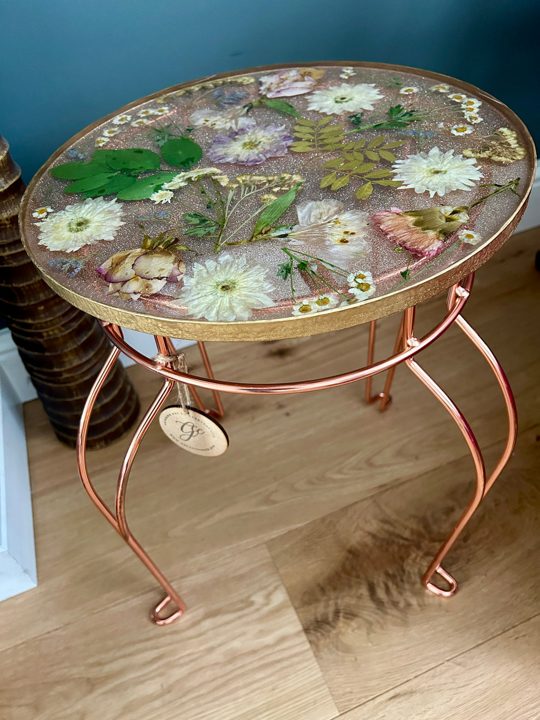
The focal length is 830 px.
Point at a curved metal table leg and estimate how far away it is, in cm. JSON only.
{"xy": [467, 436], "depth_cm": 58.5}
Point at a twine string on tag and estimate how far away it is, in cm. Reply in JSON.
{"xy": [181, 368], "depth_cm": 59.8}
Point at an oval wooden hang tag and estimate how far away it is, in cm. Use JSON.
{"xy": [193, 430], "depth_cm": 60.5}
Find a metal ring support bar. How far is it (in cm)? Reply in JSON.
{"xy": [303, 383], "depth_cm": 52.8}
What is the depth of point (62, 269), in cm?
54.0
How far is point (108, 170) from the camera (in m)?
0.625
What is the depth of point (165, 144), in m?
0.646
